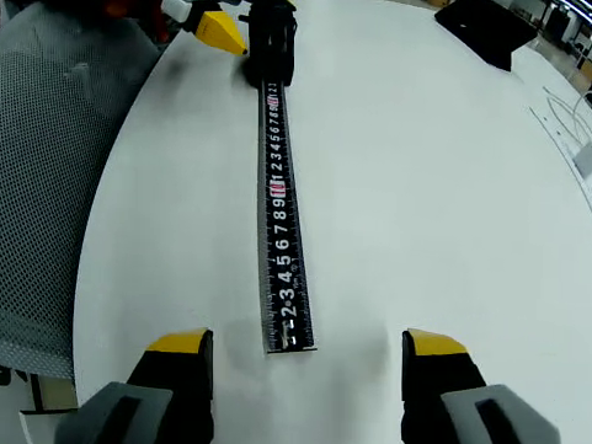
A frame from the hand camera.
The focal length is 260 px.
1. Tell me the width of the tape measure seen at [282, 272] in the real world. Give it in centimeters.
2.4
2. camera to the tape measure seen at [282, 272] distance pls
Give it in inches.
5.6
